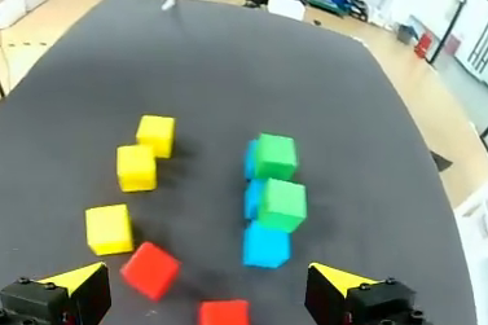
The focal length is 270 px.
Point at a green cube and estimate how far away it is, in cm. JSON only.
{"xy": [282, 210], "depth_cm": 19.1}
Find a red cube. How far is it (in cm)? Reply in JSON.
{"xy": [150, 271], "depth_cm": 17.9}
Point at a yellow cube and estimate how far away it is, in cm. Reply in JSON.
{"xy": [155, 130], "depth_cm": 25.6}
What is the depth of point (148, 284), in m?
0.173
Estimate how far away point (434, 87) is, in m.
2.546
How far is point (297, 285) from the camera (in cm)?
21.7
